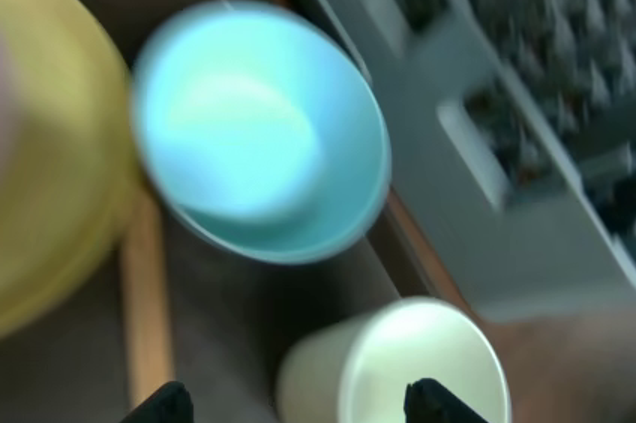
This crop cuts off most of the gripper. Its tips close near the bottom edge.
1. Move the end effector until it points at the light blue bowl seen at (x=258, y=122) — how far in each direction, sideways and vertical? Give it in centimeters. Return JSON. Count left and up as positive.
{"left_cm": 1.9, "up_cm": 1.0}
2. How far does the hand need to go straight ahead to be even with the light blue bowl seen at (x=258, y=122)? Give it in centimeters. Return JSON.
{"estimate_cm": 19.2}
